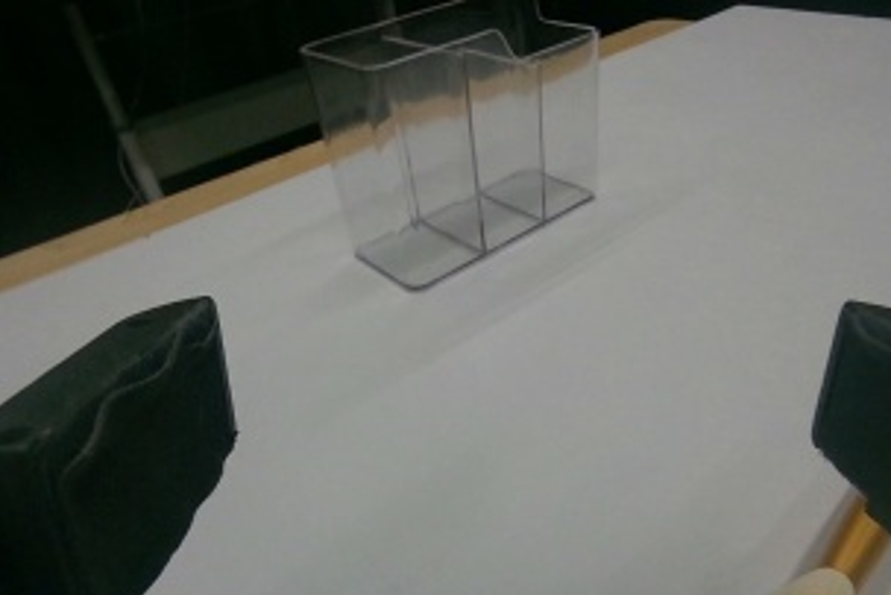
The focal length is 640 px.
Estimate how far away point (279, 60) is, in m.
1.79
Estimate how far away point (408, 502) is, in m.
0.20
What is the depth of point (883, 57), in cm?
51.5
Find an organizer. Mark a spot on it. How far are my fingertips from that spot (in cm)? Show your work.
Where the fingertips would meet: pixel (509, 324), depth ≈ 10.8 cm
Organizer: pixel (455, 86), depth ≈ 26.0 cm
Forward = object depth - fingertip depth = 26.0 - 10.8 = 15.2 cm
Right of the fingertips ≈ -1.5 cm
Down from the fingertips ≈ -10.4 cm
Total distance = sqrt(forward^2 + right^2 + down^2) = sqrt(15.2^2 + (-1.5)^2 + (-10.4)^2) = 18.5 cm
